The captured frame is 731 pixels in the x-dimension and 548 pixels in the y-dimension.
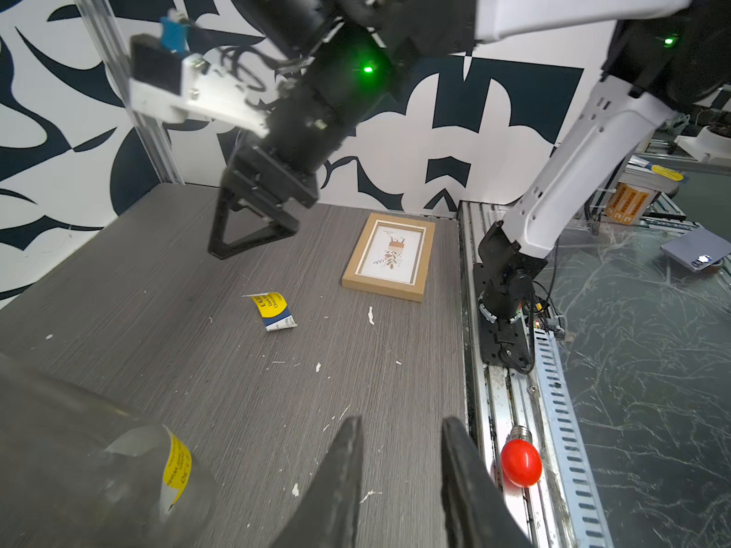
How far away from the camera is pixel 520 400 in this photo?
16.08 inches

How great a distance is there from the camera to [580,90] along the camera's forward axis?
0.539m

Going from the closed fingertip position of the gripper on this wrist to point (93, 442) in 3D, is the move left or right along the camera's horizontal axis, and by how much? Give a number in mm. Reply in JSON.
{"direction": "left", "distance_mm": 177}

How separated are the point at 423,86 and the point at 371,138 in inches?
5.89

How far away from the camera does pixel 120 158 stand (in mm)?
712

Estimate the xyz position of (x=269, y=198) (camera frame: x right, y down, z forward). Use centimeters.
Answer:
(-7.6, -5.8, 25.9)

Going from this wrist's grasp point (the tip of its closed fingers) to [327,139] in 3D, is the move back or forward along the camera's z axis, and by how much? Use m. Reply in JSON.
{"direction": "forward", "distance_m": 0.160}

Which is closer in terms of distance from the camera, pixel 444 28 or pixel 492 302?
pixel 444 28

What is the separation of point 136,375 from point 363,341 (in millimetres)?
304

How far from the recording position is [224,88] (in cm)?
24.0

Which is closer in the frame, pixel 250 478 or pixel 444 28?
pixel 444 28

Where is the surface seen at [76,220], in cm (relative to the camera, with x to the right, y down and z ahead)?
(-54.5, -9.7, 64.5)

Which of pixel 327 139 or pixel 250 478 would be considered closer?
pixel 327 139

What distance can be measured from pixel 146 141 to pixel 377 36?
2.484 ft

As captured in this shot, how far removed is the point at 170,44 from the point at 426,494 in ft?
0.966

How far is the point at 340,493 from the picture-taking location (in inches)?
2.58

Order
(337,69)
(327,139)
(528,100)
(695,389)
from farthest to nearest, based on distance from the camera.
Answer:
(528,100) > (695,389) > (327,139) > (337,69)

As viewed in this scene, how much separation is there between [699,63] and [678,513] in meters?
0.434

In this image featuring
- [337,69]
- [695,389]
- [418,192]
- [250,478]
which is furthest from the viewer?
[418,192]

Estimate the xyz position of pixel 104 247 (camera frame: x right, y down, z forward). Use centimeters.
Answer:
(-48.2, -4.8, 63.0)

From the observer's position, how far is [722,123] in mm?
817

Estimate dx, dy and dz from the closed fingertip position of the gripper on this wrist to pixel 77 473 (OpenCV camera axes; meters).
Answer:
(-0.180, 0.064, 0.111)

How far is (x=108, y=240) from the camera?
0.644 metres

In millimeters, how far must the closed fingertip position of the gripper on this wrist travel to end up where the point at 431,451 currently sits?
321

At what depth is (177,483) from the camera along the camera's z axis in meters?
0.275

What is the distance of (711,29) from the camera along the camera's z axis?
0.213 metres

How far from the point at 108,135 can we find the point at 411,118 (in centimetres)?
62.6
